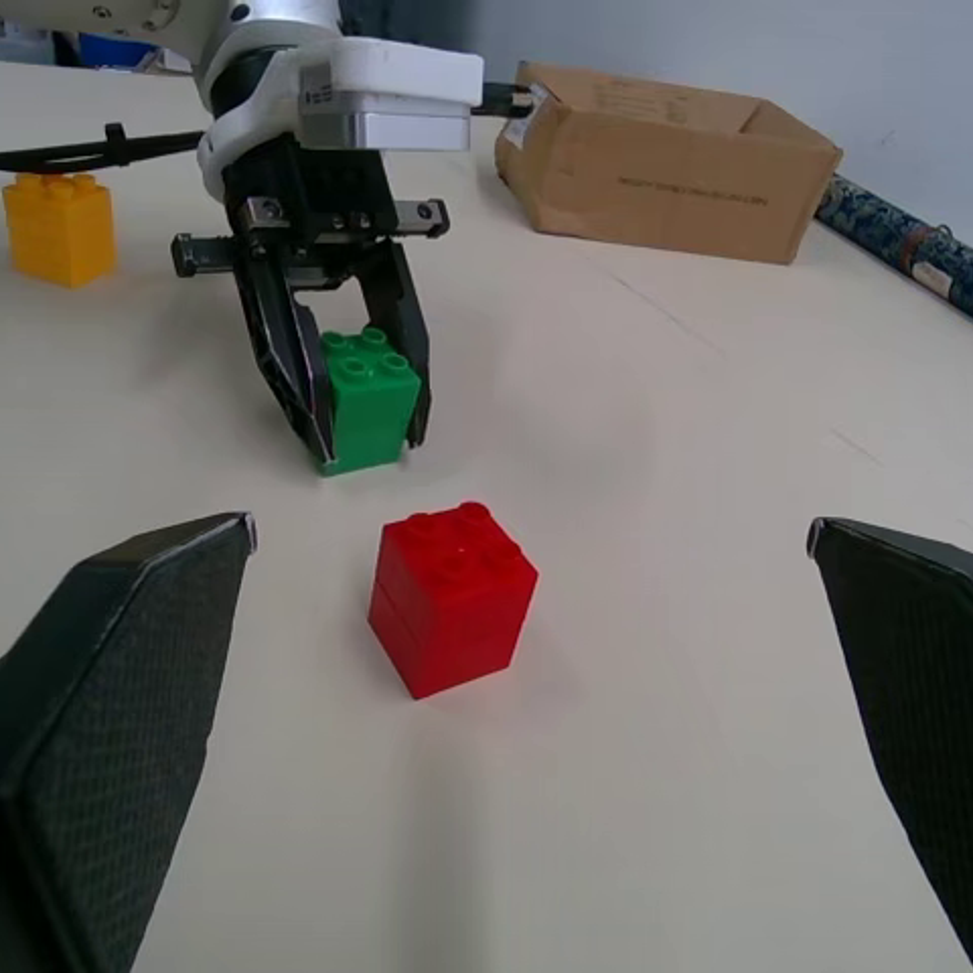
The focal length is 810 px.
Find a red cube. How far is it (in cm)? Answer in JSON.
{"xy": [448, 599], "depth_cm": 19.0}
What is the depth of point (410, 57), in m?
0.203
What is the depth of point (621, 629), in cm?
24.2
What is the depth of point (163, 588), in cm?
7.4
